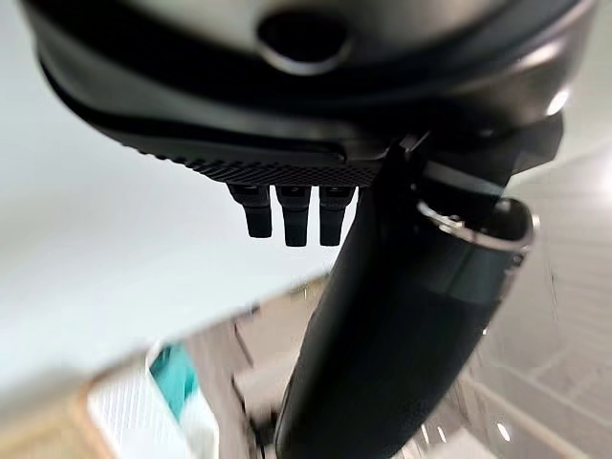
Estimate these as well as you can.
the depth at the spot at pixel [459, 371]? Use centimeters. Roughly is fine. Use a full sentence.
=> Along the camera's viewing axis, the spot at pixel [459, 371] is 6 centimeters out.
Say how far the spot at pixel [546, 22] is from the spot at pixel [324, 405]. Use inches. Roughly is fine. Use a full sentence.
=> Between the spot at pixel [546, 22] and the spot at pixel [324, 405], the distance is 3 inches.
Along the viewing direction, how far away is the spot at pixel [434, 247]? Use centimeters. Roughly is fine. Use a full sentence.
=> The spot at pixel [434, 247] appears at a camera distance of 5 centimeters.
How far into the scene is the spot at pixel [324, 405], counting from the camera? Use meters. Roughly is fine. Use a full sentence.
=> From where the picture was taken, the spot at pixel [324, 405] is about 0.07 meters away.
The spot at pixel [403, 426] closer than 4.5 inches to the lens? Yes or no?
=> yes
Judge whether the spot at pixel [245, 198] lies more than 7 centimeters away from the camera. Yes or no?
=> yes
